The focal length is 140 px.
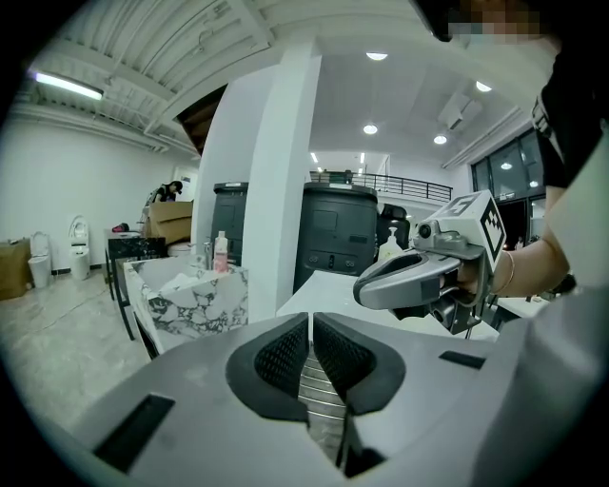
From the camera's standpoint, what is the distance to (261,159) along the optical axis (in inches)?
24.94

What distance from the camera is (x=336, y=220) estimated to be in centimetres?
86.5

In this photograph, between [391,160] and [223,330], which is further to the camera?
[391,160]

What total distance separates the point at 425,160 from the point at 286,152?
7.49 metres

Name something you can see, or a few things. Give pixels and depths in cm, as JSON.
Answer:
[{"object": "pink bottle", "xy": [221, 251], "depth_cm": 63.5}]

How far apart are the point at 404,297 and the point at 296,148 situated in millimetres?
762

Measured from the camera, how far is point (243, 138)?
112.0 cm

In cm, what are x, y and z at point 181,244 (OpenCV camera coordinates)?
(-133.8, 1.4, 123.1)

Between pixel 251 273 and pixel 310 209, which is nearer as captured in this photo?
pixel 251 273

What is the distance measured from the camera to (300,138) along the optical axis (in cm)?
66.0

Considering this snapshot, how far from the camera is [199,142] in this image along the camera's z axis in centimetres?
194.6

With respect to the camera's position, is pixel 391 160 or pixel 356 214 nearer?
pixel 356 214

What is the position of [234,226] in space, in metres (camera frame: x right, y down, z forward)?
(-0.555, -0.126, 1.011)

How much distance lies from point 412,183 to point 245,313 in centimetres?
722.1

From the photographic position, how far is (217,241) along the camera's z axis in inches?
24.90

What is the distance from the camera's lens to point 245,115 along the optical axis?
106.2cm

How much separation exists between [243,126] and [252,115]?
0.475ft

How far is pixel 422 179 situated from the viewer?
499.5 cm
